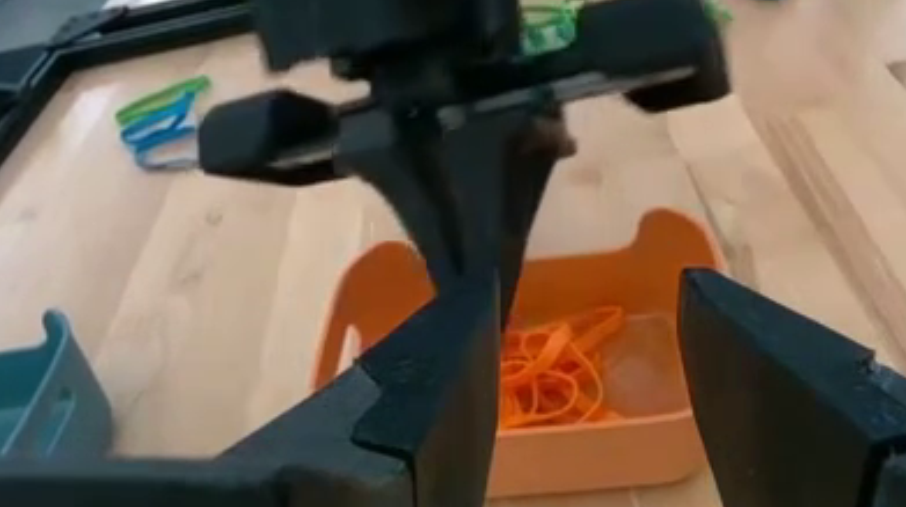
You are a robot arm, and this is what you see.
What is the depth gap between the gripper fingertips and the orange basket at column 640, row 450, along the approach direction only?
approximately 111 millimetres

Lateral offset direction of the orange basket at column 640, row 450 relative to the TCP: left or right?
right

For the dark teal basket at column 33, row 417, what's the left/right correction for the gripper?
left: 203 millimetres

What's the approach-axis offset to the dark teal basket at column 33, row 417 from the fingertips?
approximately 144 millimetres

